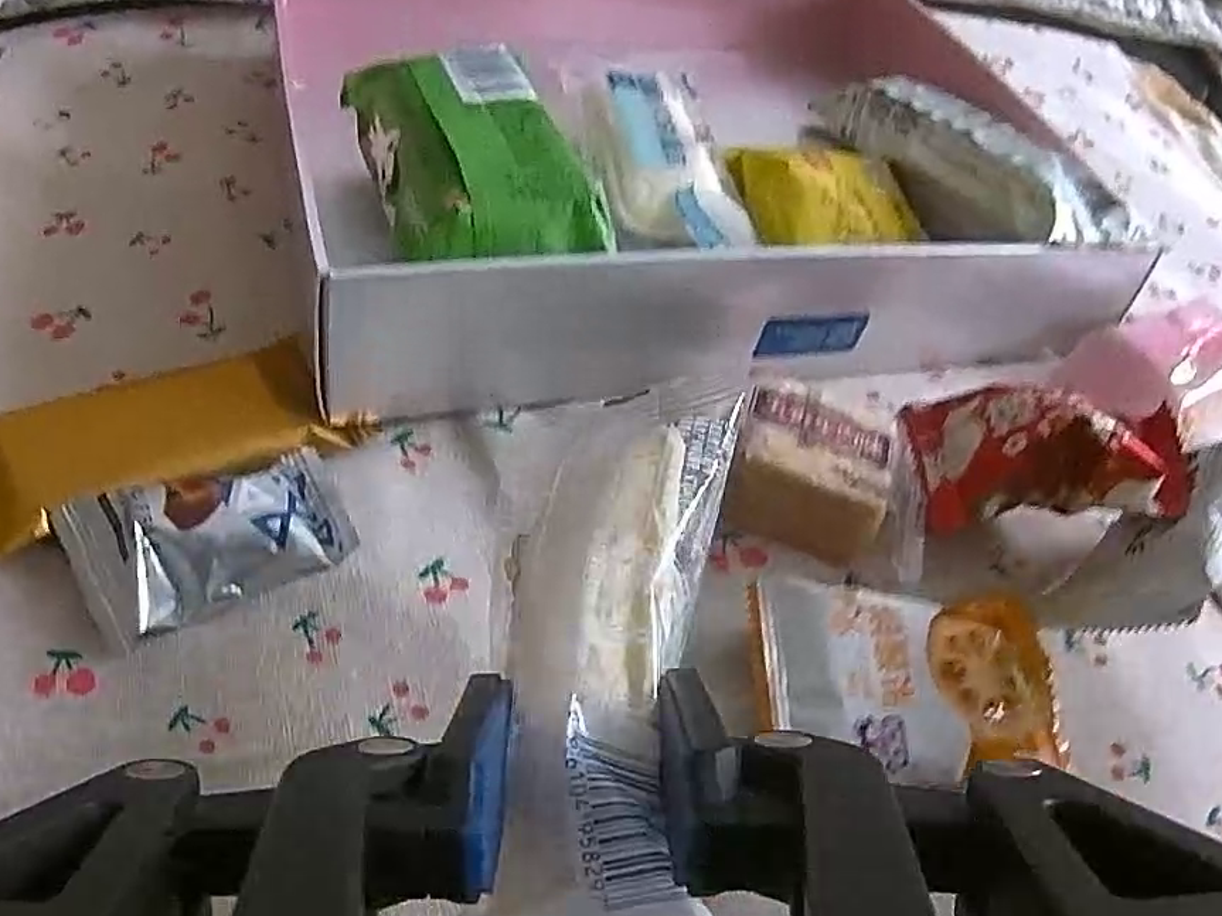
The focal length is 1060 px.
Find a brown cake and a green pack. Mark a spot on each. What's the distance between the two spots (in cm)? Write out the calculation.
Brown cake: at (807, 466), depth ~ 22.8 cm
Green pack: at (470, 157), depth ~ 25.0 cm
Offset in the image plane ~ 10.7 cm
Depth offset = 25.0 - 22.8 = 2.2 cm
Total distance = sqrt(offset in the image plane**2 + depth offset**2) = sqrt(10.7**2 + 2.2**2) = 10.9 cm
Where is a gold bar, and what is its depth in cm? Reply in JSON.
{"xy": [122, 452], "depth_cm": 22.1}
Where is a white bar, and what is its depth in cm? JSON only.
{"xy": [611, 567], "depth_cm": 14.3}
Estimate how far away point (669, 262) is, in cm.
23.4
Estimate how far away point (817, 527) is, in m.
0.233
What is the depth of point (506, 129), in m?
0.261
